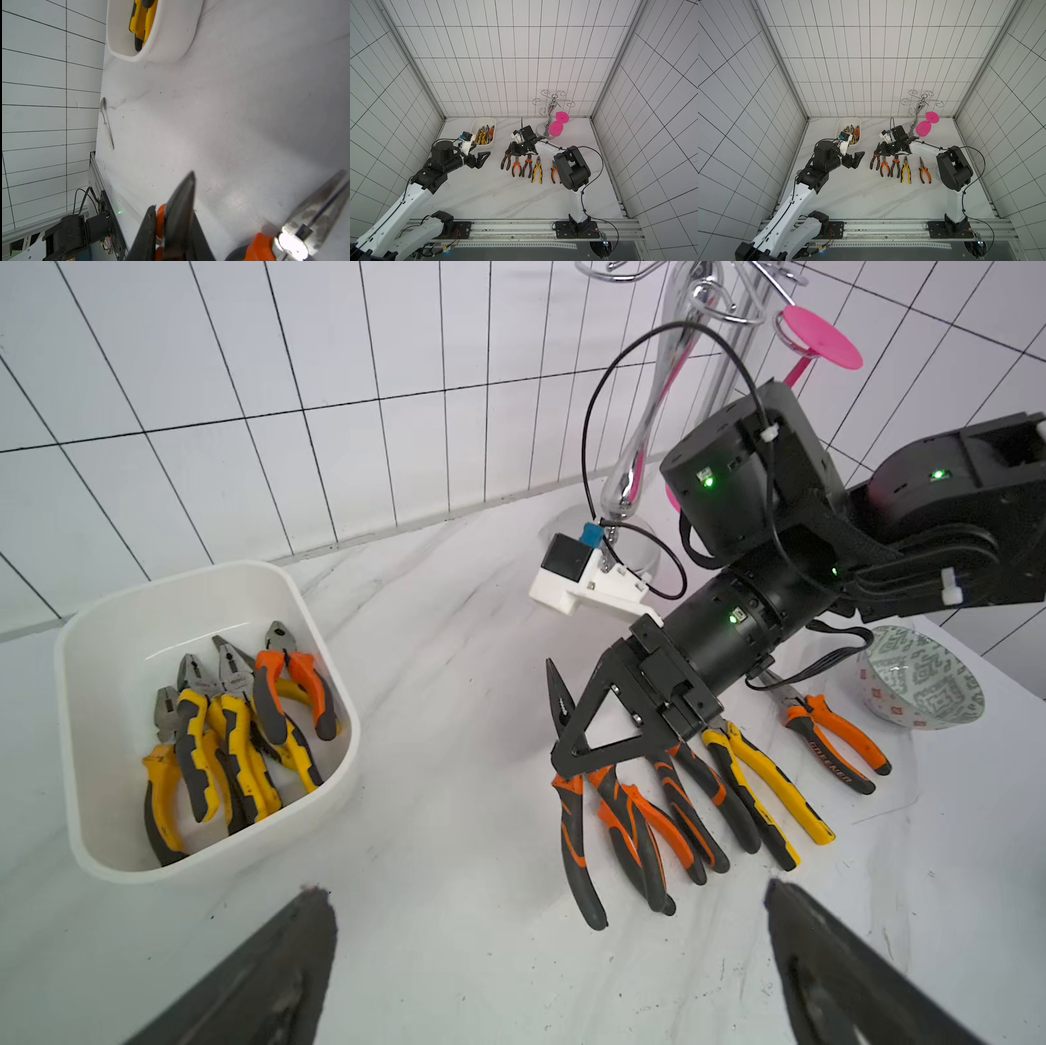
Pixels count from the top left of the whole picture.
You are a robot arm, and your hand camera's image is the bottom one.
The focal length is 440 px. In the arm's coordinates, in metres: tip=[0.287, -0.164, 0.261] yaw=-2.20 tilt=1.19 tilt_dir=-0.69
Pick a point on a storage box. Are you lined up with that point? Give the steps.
Storage box: pixel (93, 696)
Spot straight below the gripper: (480, 1009)
Gap right in the picture ≈ -0.312 m
Gap up in the picture ≈ 0.176 m
Picture right, in the arm's axes = (cos(yaw), sin(yaw)) = (cos(-2.20), sin(-2.20)) = (-0.589, -0.808)
Picture up, in the arm's axes = (-sin(yaw), cos(yaw)) = (0.808, -0.589)
Move = gap right · picture right + gap up · picture up = -0.312 · (-0.589, -0.808) + 0.176 · (0.808, -0.589) = (0.326, 0.148) m
Goal = tip + move = (0.287, -0.164) + (0.326, 0.148) = (0.613, -0.016) m
Distance to move = √(0.326² + 0.148²) = 0.358 m
Lined up (within 0.02 m)? 0.358 ≥ 0.02, so no
